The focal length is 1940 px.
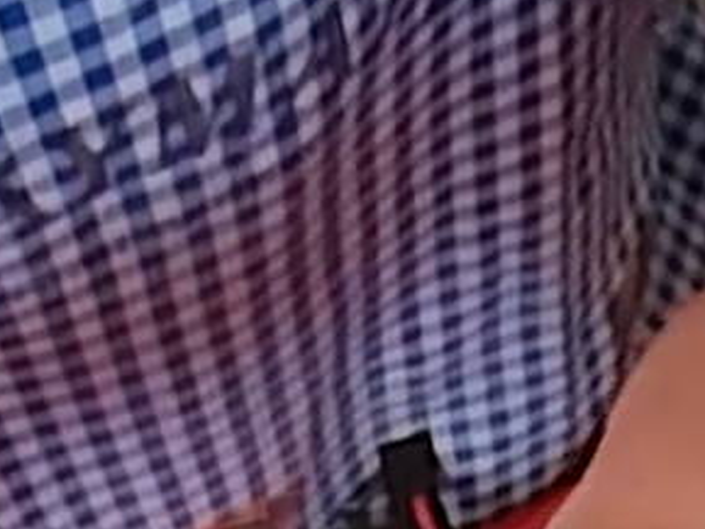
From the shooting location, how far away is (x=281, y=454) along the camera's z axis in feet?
1.39

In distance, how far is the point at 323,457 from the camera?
1.440 feet

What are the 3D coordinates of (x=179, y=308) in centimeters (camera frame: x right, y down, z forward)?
(-3.1, 0.8, 35.1)

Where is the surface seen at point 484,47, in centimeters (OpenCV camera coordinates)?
(2.4, -3.9, 35.1)

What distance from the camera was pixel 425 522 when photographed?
0.46m

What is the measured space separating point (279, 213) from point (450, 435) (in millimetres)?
129

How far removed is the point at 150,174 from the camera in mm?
315

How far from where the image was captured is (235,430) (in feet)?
1.31

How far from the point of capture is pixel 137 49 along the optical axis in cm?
29.1

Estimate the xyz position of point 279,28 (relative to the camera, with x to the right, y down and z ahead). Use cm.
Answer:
(-1.1, -3.6, 29.8)

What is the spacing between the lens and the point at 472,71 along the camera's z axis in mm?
354

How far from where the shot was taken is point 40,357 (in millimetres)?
350

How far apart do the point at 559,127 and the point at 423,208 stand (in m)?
0.03

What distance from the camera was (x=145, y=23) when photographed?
0.942ft
